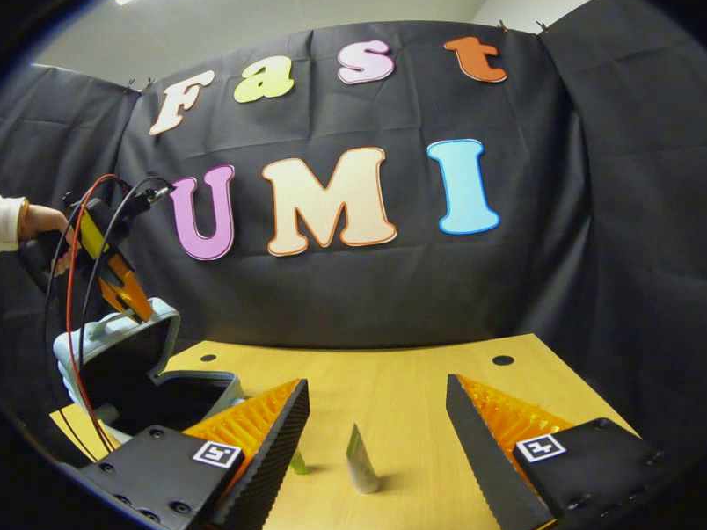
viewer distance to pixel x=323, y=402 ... 56.0cm
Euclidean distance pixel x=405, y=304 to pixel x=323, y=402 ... 38.6cm
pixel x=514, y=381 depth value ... 51.4cm
